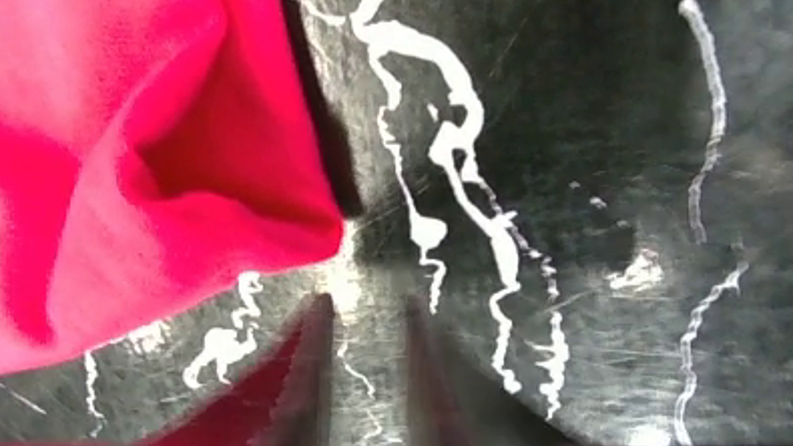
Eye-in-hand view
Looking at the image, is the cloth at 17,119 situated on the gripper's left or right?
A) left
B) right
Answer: A) left
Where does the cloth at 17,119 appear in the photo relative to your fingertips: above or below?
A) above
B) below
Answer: A) above
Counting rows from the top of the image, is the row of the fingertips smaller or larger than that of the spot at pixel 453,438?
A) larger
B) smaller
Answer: B) smaller
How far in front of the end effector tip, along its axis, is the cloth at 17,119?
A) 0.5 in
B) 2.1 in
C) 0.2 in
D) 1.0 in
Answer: D) 1.0 in
